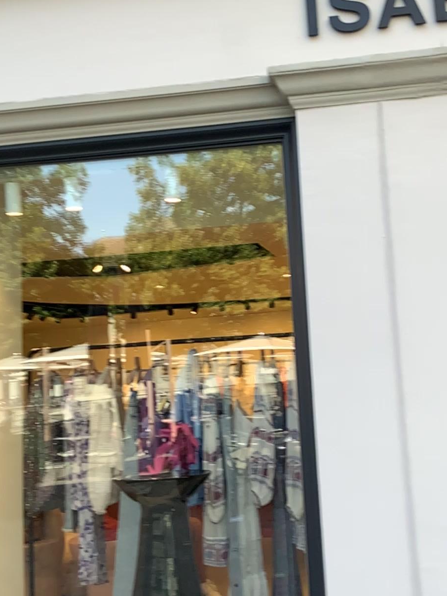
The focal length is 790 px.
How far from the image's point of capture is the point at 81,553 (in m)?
3.82

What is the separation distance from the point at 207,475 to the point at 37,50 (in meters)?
2.09

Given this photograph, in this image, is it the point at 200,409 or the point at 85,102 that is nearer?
the point at 85,102

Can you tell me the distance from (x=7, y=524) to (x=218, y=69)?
84.4 inches

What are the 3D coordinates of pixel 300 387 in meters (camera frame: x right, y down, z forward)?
(0.27, 0.32, 2.81)

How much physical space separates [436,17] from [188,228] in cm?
163

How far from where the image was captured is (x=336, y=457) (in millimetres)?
2674

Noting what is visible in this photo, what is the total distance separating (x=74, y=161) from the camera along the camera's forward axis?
10.3 feet

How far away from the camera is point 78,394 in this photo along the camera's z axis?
13.0 ft

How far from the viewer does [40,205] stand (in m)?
3.30

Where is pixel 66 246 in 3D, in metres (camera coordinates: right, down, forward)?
(-0.75, -0.25, 3.81)

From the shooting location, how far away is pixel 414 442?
2630 mm

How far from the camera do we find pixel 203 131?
9.64ft

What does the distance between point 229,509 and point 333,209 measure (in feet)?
5.82

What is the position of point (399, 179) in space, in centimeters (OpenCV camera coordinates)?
(62, -41, 272)

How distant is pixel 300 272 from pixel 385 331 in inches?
15.0

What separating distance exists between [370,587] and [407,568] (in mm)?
136

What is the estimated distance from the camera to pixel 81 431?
395cm

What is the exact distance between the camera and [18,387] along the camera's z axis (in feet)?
12.4
